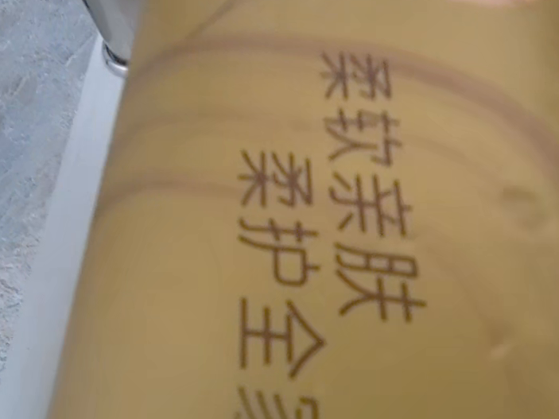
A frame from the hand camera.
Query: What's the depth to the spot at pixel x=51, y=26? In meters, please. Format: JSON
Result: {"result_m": 0.357}
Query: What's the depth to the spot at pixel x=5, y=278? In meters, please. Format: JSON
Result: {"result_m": 0.271}
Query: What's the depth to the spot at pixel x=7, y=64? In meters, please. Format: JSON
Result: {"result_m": 0.348}
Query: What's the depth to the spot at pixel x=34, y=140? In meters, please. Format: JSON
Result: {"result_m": 0.315}
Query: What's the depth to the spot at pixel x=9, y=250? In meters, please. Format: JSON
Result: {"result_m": 0.279}
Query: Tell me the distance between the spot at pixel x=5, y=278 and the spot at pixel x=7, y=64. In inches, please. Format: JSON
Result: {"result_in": 5.2}
